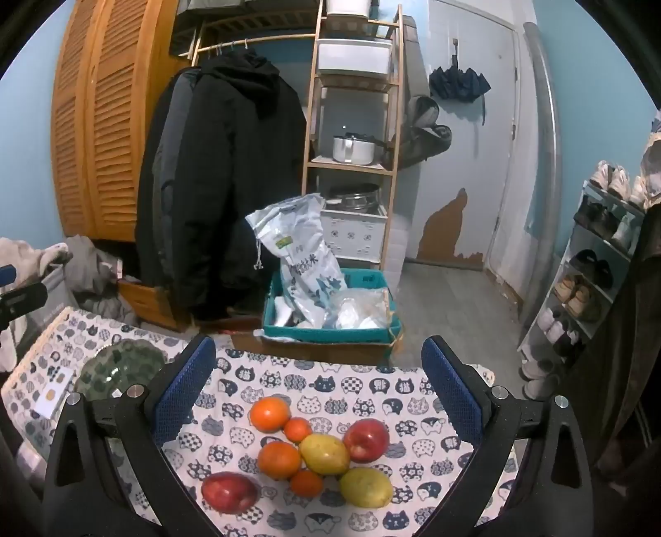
**how far between the spot at pixel (369,293) and the spot at pixel (401,260)
Measure in cm. Answer in a sentence.**
It comes to 70cm.

**how far between the spot at pixel (284,106) and the spot at pixel (285,395)
Measure in cm. Answer in a sentence.**
It comes to 90cm.

**how far between the spot at pixel (418,83) and the spot at pixel (147,103)
Measure in cm. Answer in a sentence.**
It comes to 90cm.

**Distance of the spot at pixel (147,103) from the lens in cm? Tell me briefly.**
Estimated at 54cm.

**Please tell me the depth of the spot at pixel (401,260) as seen from the camera. Measure in cm. Tell me briefly.**
Looks like 123cm.

**Compare the spot at pixel (418,83) with the spot at pixel (285,395): which one is closer to the camera? Tell me briefly.**
Going with the spot at pixel (285,395).

**What's the distance from my viewpoint to the spot at pixel (335,349) in cm? Tell me briefly.**
Looks like 63cm.

